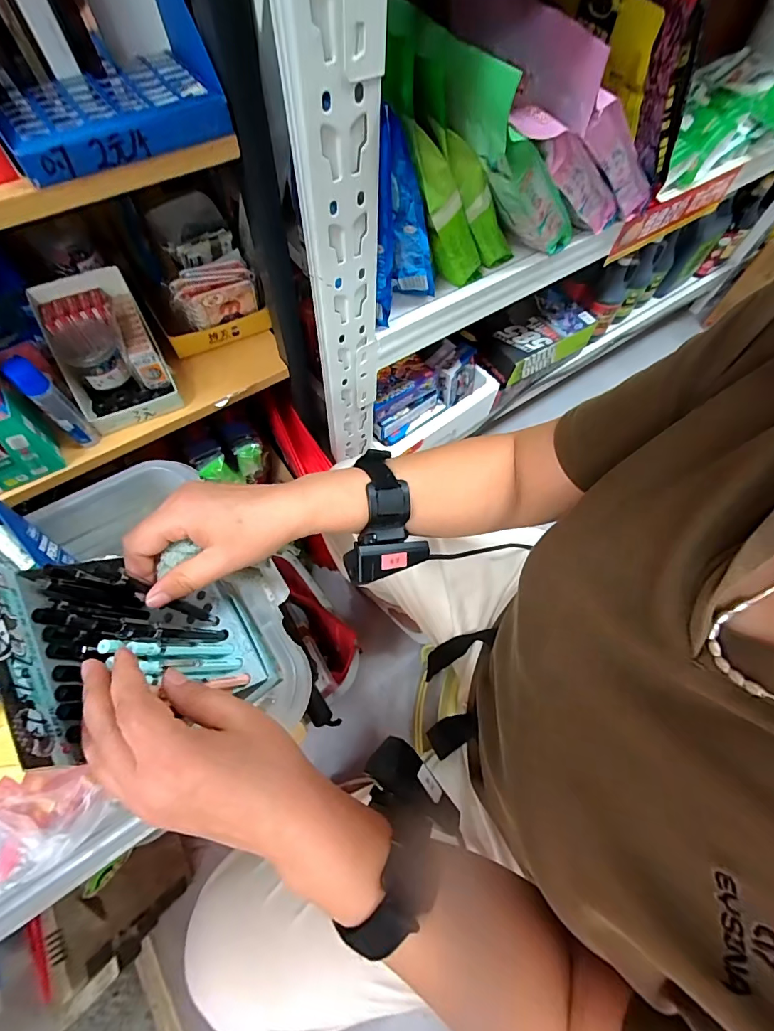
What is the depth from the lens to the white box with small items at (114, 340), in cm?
54.4
